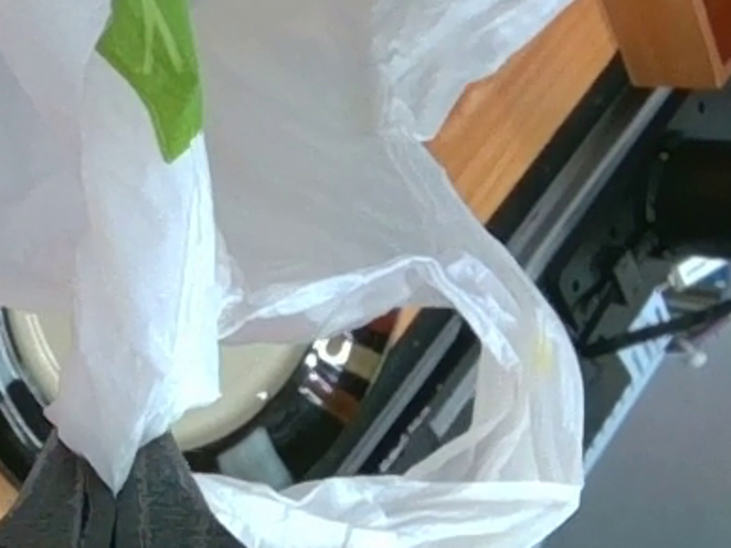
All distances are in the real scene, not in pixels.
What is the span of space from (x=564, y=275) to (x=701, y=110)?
140mm

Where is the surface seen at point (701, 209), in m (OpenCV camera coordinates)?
(0.166, -0.032, 0.668)

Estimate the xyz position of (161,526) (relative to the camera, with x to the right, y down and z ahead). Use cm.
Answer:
(-1.8, 2.2, 10.6)

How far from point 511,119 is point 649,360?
188mm

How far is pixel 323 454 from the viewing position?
0.509 meters

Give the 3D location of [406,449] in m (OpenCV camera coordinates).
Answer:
(0.016, 0.082, 0.588)

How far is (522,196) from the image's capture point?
635 mm

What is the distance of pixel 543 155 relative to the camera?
64.3 centimetres

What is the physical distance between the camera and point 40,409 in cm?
41.5

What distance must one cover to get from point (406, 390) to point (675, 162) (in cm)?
20.0

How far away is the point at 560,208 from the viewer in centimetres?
65.7

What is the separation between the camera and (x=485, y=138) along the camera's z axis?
23.83 inches

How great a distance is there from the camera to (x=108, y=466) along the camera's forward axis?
124 millimetres

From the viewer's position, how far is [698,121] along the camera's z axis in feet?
2.354

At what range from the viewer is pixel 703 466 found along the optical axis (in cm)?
78.9
